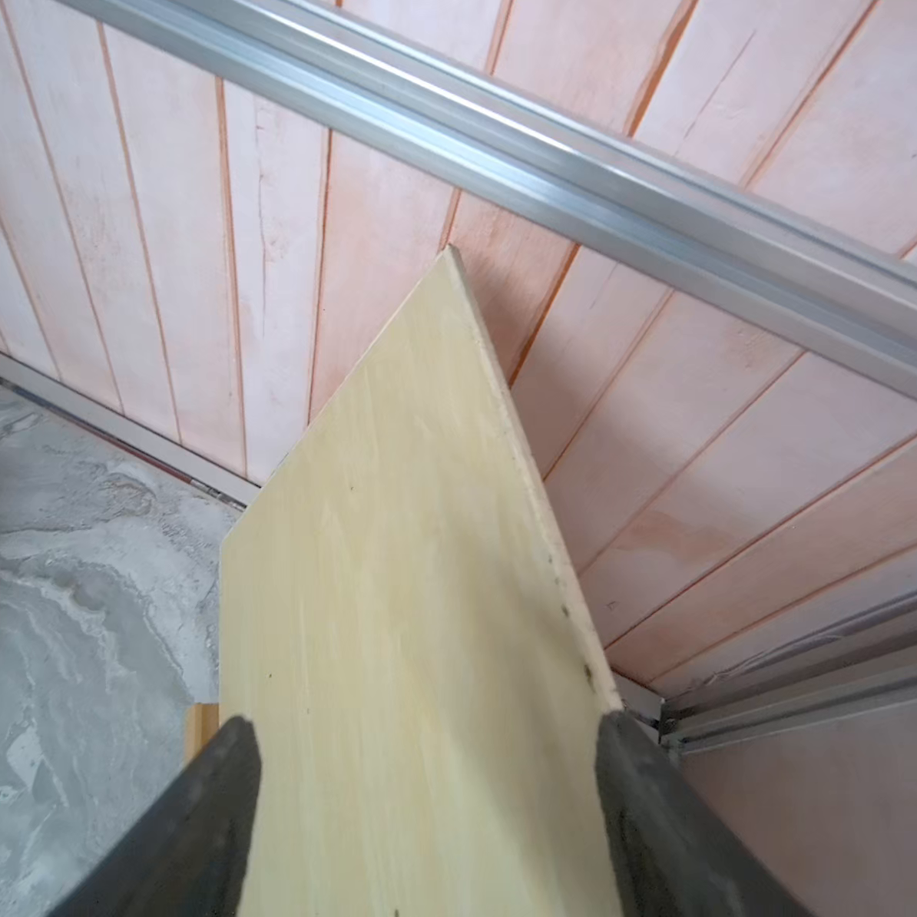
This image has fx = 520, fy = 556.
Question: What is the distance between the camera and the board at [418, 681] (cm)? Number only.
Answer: 19.9

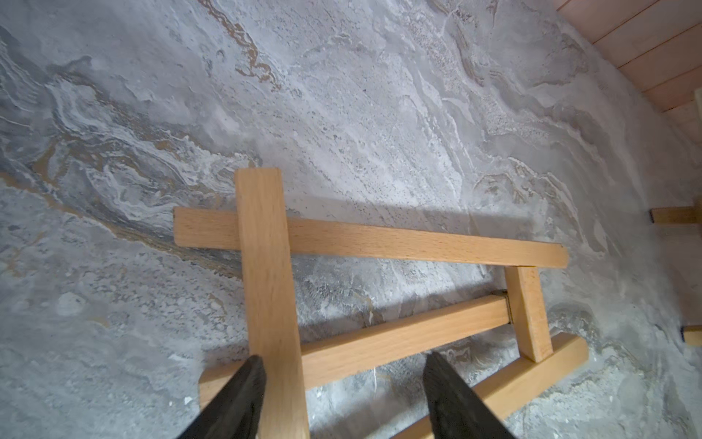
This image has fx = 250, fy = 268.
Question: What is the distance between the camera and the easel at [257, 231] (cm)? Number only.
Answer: 11.0

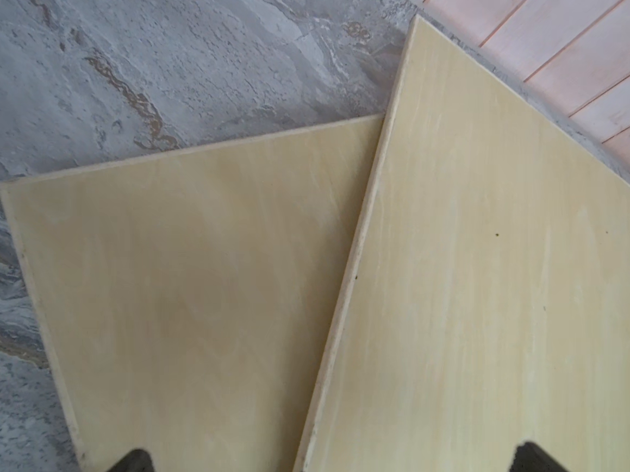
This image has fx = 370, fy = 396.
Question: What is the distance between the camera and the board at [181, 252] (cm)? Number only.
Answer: 16.1

